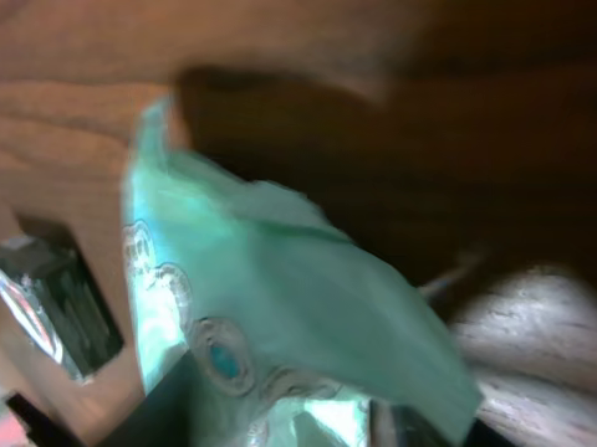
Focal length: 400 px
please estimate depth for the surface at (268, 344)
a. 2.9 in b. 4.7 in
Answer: a.
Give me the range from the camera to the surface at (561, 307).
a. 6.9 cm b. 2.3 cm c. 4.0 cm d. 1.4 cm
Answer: a.
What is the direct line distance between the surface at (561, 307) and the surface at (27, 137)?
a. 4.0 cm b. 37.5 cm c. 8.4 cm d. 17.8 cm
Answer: d.
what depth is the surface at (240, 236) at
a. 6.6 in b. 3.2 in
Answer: b.
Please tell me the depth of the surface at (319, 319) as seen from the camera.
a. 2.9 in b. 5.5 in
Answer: a.
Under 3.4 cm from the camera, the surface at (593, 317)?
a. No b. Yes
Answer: a.
